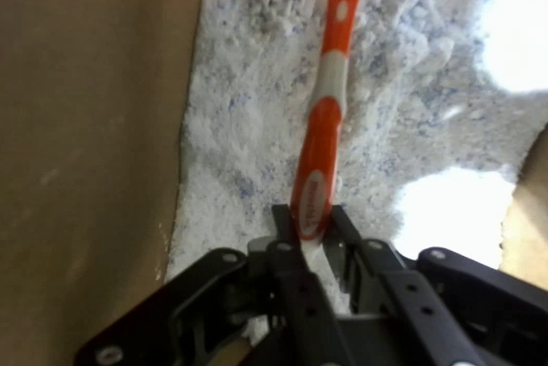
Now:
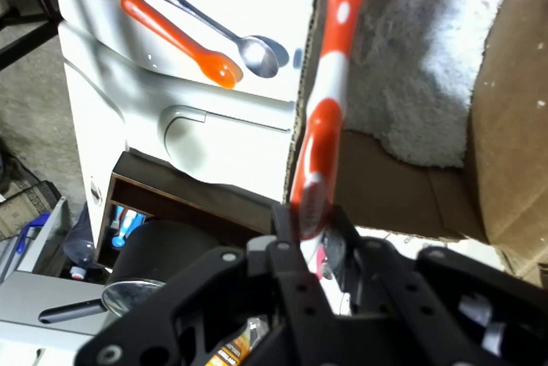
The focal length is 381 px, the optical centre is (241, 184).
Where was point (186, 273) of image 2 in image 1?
on the gripper
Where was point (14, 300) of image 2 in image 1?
out of view
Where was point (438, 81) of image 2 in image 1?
hidden
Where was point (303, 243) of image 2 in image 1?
moved
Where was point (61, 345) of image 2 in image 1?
out of view
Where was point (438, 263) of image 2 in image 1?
on the gripper
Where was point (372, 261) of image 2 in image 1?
on the gripper
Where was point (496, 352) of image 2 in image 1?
on the gripper
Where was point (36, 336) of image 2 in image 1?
out of view
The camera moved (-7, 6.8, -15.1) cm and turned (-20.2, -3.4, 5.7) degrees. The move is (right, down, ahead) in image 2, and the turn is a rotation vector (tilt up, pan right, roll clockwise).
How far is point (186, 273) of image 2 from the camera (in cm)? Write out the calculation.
In image 1: it moves with the camera, so can't triangulate
Depth ~ 11.1 cm
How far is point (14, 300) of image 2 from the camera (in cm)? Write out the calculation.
In image 1: out of view, so can't triangulate
Depth ~ 174.1 cm
